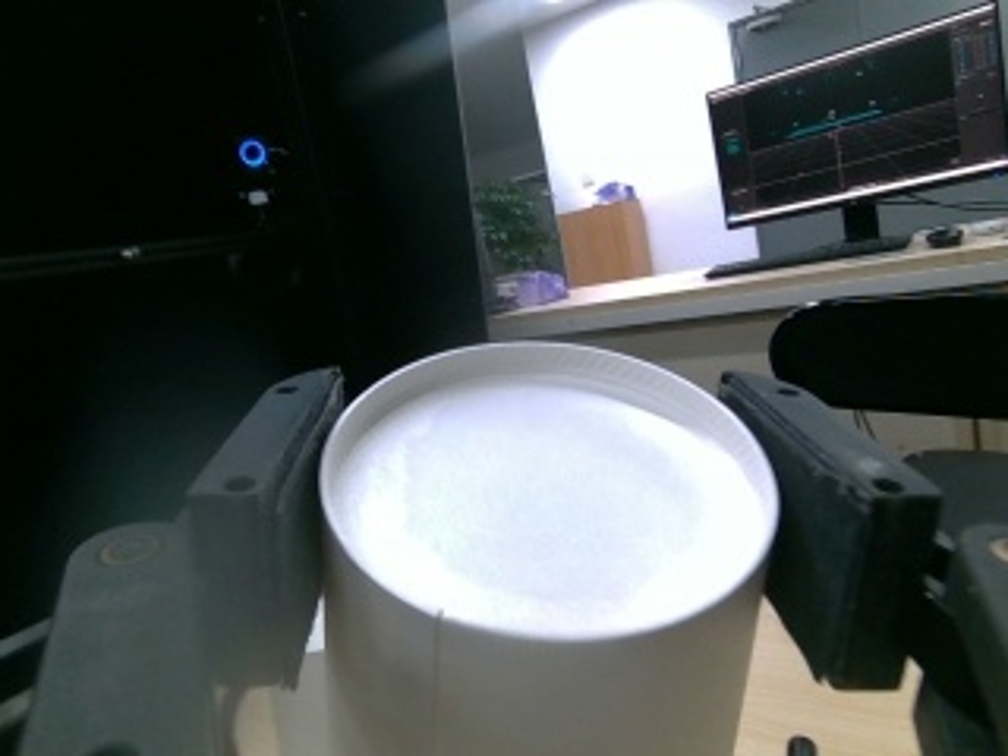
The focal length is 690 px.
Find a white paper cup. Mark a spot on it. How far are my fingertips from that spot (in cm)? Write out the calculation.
Where the fingertips would meet: pixel (521, 429), depth ~ 11.2 cm
White paper cup: pixel (549, 483), depth ~ 8.8 cm
Ahead = object depth - fingertip depth = 8.8 - 11.2 = -2.4 cm
Right of the fingertips ~ 0.2 cm
Down from the fingertips ~ 0.5 cm
Distance = sqrt(ahead**2 + right**2 + down**2) = sqrt((-2.4)**2 + 0.2**2 + 0.5**2) = 2.5 cm
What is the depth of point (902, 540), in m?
0.069
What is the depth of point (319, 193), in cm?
166.1
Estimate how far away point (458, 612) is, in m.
0.069
